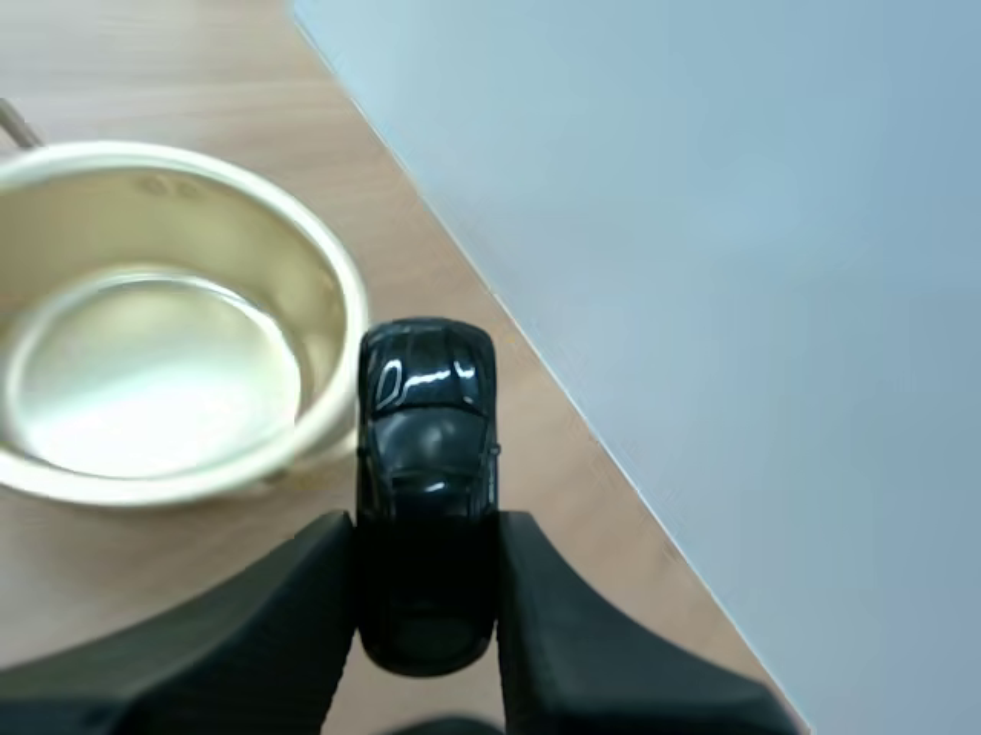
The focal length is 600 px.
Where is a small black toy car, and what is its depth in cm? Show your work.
Position in the image: (426, 490)
Endpoints: (424, 676), (429, 319)
Size in pixels = √((429 - 424)² + (676 - 319)²) = 357 px
Actual size ≈ 6.7 cm
Distance = focal length · actual size / size in pixels = 600 · 6.7 / 357 = 11.3 cm
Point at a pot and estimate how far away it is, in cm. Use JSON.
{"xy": [155, 314], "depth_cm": 28.8}
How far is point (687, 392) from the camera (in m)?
0.313
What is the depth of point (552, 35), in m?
0.302
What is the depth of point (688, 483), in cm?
33.3
